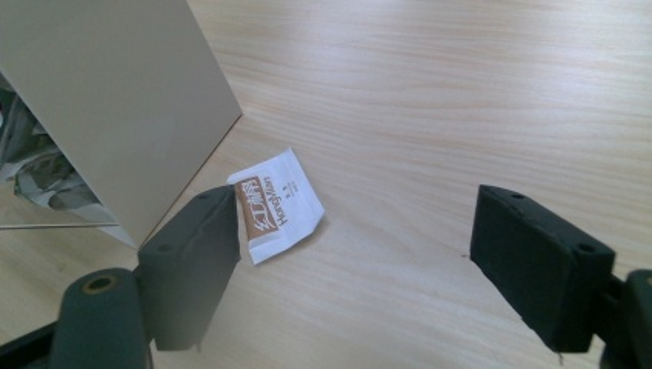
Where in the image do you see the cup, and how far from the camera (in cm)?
No cup in view, so I can't say.
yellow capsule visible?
no
From this vantage point, how far off is the box wall at column 122, row 100?
17.8 centimetres
